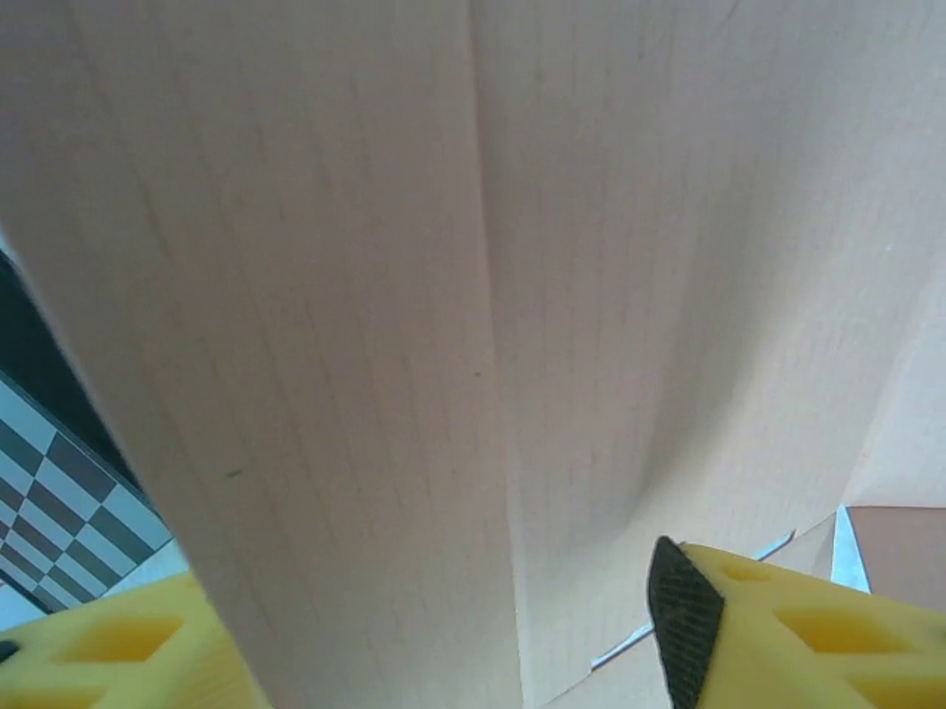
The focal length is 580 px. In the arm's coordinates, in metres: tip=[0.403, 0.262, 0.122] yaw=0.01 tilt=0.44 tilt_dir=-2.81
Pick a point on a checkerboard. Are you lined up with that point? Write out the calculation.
Checkerboard: at (77, 528)
Spot straight below the gripper: (584, 357)
Gap right in the picture ≈ -0.304 m
Gap up in the picture ≈ -0.207 m
Picture right, in the arm's axes = (cos(yaw), sin(yaw)) = (cos(0.01), sin(0.01)) = (1.000, 0.010)
Picture up, in the arm's axes = (-sin(yaw), cos(yaw)) = (-0.010, 1.000)
Move = gap right × picture right + gap up × picture up = -0.304 × (1.000, 0.010) + (-0.207) × (-0.010, 1.000) = (-0.302, -0.210) m
Target = tip + move = (0.403, 0.262) + (-0.302, -0.210) = (0.101, 0.052) m
Distance to move = √((-0.302)² + (-0.210)²) = 0.368 m
Lined up (within 0.02 m)? 0.368 ≥ 0.02, so no
